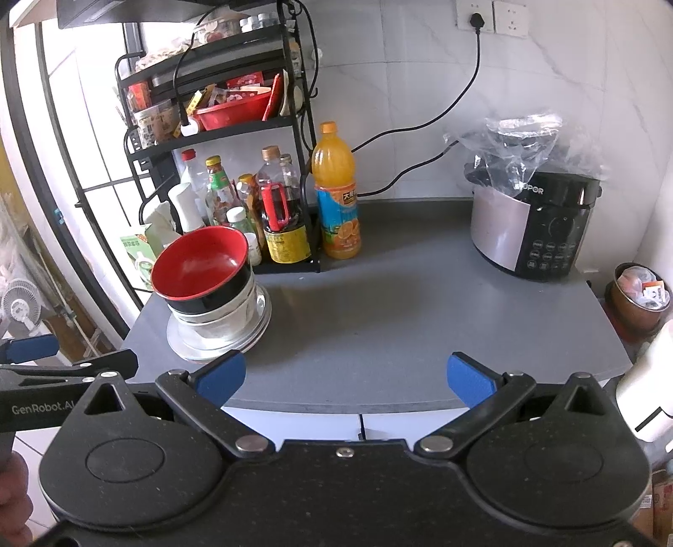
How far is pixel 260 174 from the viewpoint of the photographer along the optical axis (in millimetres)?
558

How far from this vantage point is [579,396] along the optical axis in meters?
0.07

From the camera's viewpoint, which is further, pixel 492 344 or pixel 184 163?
pixel 184 163

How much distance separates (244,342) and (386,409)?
0.796 ft

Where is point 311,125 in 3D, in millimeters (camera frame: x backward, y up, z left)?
(-646, 334, 75)

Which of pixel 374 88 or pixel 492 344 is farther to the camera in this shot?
pixel 374 88

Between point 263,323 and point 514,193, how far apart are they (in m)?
0.47

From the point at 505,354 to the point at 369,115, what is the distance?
0.56m

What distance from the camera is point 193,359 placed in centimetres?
47.4

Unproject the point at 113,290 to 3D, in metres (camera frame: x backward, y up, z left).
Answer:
(-1.174, -0.082, 1.086)

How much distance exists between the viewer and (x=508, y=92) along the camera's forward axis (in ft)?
1.85

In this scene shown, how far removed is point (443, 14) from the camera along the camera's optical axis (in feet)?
1.53

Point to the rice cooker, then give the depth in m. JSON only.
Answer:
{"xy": [534, 227], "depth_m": 0.466}

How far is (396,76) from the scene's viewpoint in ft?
1.89

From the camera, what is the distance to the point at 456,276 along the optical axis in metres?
0.60

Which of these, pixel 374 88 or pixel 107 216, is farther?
pixel 107 216

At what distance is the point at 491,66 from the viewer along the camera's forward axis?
20.94 inches

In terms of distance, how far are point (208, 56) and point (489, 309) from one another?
0.80m
